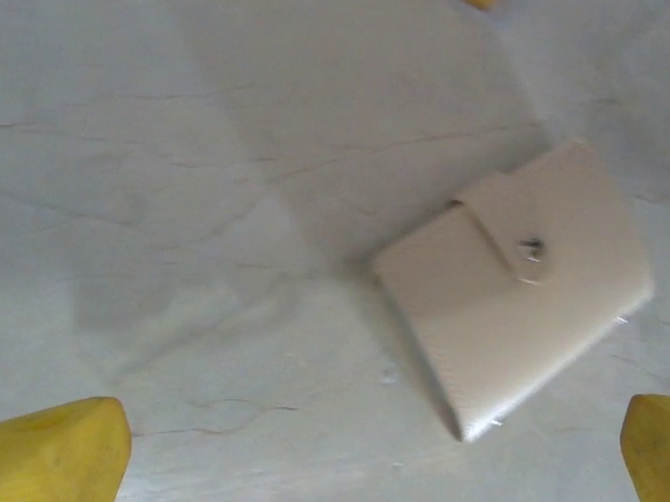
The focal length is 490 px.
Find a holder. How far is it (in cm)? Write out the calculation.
Pixel: (515, 299)
Edges: (457, 194), (571, 362)
Span in the image = √((571 - 457)² + (362 - 194)²) = 203 px
Physical span ≈ 7.8 cm
Distance = focal length × physical span / span in the image = 490 × 7.8 / 203 = 18.8 cm
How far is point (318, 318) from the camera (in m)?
0.177
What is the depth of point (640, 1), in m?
0.234
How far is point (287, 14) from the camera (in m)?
0.178
